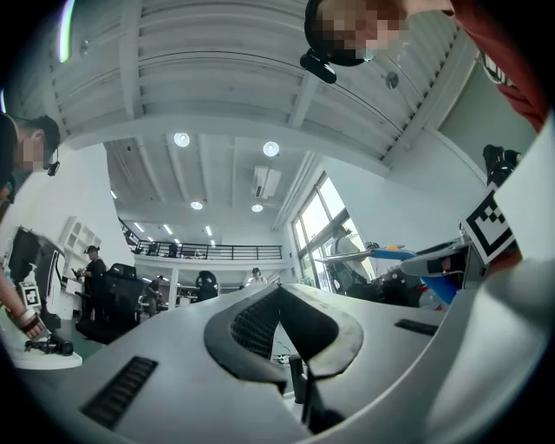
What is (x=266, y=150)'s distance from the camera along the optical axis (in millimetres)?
4338

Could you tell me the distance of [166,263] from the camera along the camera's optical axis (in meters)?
5.083

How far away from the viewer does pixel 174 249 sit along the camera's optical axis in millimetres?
5910

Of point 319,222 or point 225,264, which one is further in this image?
point 225,264

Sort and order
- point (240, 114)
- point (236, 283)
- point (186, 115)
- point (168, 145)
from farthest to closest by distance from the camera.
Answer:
point (236, 283)
point (168, 145)
point (240, 114)
point (186, 115)

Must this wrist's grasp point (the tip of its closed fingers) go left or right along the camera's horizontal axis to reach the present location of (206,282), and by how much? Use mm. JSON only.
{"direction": "left", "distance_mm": 686}

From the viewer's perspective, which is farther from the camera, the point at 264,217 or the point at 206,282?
the point at 264,217

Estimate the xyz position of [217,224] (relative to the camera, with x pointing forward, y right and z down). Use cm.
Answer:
(697.2, -339.8, 22.3)

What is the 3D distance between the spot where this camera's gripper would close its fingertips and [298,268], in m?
6.311

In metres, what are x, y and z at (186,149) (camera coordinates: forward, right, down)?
(4.770, -4.066, -3.162)

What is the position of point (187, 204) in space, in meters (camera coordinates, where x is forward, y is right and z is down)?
(6.883, -5.344, -0.949)

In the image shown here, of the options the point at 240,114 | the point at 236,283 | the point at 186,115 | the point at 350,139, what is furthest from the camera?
the point at 236,283

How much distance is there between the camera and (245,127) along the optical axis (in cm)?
125.8

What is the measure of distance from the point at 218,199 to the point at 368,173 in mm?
7253

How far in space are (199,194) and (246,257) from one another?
4.499 m

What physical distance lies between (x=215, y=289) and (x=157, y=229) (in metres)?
8.155

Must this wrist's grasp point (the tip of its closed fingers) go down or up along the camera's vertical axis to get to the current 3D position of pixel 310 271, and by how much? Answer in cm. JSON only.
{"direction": "down", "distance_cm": 213.7}

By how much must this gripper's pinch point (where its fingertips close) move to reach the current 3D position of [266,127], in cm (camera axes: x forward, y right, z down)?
(119.5, -13.6, -109.8)

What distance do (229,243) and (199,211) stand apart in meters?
2.577

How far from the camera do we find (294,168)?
589.0 cm

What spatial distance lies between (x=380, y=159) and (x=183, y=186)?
26.982 feet

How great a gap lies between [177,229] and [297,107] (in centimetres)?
781.3

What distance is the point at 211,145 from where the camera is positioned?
481.8 centimetres

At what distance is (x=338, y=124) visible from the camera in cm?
155.5

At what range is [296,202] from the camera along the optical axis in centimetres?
633.1

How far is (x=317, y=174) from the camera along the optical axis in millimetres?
4983

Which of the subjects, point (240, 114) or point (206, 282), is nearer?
point (206, 282)
